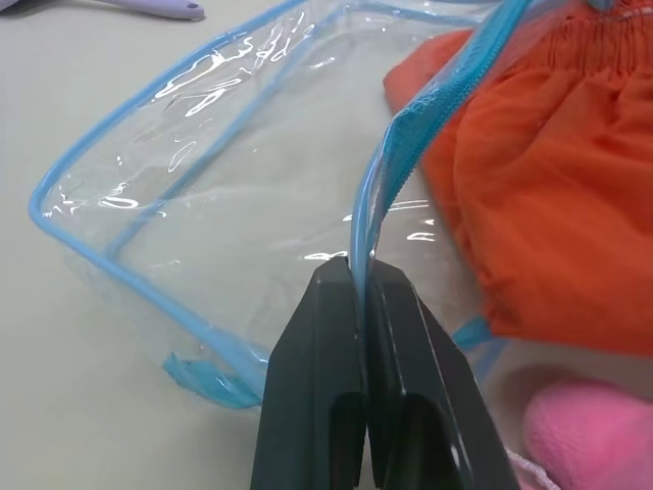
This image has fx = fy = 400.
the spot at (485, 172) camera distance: 143 mm
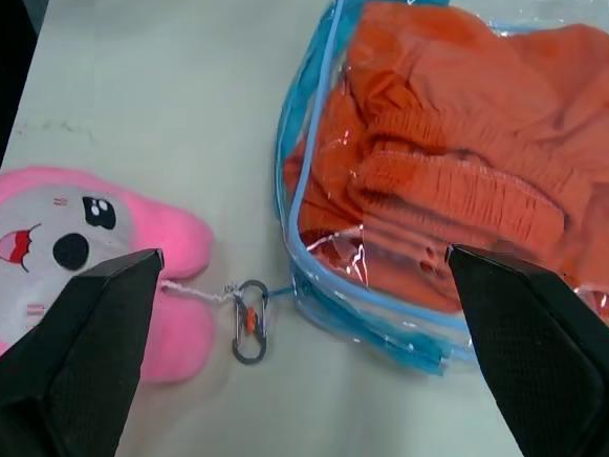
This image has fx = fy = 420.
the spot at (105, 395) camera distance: 69 mm
